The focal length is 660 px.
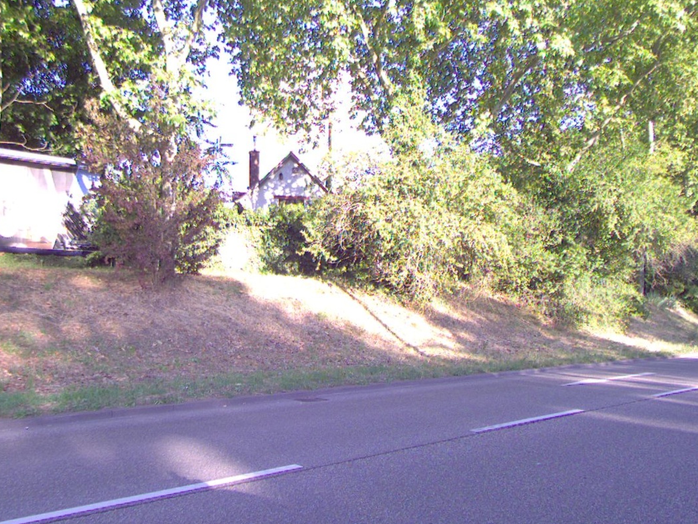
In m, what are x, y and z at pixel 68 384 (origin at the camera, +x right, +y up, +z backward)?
(-4.48, -1.88, -9.97)

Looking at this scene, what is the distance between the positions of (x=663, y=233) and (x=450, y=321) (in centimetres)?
1060

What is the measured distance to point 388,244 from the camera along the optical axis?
18638mm

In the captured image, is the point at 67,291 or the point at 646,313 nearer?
the point at 67,291

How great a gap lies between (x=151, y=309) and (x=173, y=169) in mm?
3138

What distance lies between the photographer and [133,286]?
15243mm

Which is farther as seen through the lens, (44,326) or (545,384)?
(545,384)

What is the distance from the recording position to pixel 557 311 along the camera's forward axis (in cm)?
2662

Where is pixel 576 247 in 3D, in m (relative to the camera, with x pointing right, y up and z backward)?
(9.10, 0.52, -28.03)

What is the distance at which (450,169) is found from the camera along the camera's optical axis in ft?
64.5

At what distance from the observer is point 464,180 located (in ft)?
73.8

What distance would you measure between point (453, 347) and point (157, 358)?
918cm

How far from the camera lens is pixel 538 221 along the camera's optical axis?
2810 cm

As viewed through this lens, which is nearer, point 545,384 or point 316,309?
point 545,384

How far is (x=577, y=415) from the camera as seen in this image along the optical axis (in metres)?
9.72

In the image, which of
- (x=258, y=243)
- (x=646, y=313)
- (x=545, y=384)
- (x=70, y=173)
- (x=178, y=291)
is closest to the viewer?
(x=545, y=384)

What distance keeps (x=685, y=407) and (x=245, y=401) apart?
22.5ft

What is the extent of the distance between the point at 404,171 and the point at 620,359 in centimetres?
867

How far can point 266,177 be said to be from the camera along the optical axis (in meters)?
35.1

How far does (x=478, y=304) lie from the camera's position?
25.1 metres

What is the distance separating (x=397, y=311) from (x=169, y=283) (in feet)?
25.3

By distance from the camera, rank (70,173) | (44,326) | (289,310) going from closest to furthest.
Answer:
(44,326)
(289,310)
(70,173)

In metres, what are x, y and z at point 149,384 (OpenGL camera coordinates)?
(-3.28, -1.93, -10.37)
